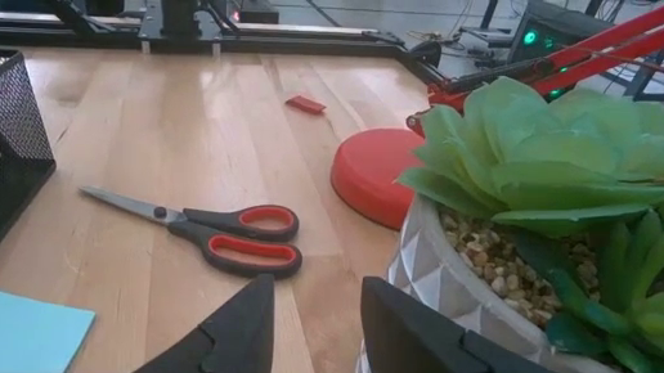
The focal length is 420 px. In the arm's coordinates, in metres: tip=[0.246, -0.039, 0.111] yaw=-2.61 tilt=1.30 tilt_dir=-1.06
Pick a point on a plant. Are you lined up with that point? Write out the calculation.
Plant: pixel (556, 167)
Spot straight below the gripper: below the image
Gap right in the image ≈ 0.062 m
Gap up in the image ≈ 0.023 m
Image right, in the arm's axes = (cos(yaw), sin(yaw)) = (cos(-2.61), sin(-2.61)) = (-0.862, -0.507)
Image up, in the arm's axes = (-sin(yaw), cos(yaw)) = (0.507, -0.862)
Move = gap right × image right + gap up × image up = 0.062 × (-0.862, -0.507) + 0.023 × (0.507, -0.862) = (-0.042, -0.051) m
New position = tip + move = (0.246, -0.039) + (-0.042, -0.051) = (0.204, -0.090) m
Distance to move = √((-0.042)² + (-0.051)²) = 0.066 m
Lined up (within 0.02 m)? 0.066 ≥ 0.02, so no
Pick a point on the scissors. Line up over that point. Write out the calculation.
Scissors: pixel (219, 230)
Spot straight below the gripper: below the image
Gap right in the image ≈ -0.048 m
Gap up in the image ≈ 0.178 m
Image right, in the arm's axes = (cos(yaw), sin(yaw)) = (cos(-2.61), sin(-2.61)) = (-0.862, -0.507)
Image up, in the arm's axes = (-sin(yaw), cos(yaw)) = (0.507, -0.862)
Move = gap right × image right + gap up × image up = -0.048 × (-0.862, -0.507) + 0.178 × (0.507, -0.862) = (0.132, -0.129) m
New position = tip + move = (0.246, -0.039) + (0.132, -0.129) = (0.378, -0.168) m
Distance to move = √(0.132² + (-0.129)²) = 0.185 m
Lined up before the move (within 0.02 m)? 0.185 ≥ 0.02, so no
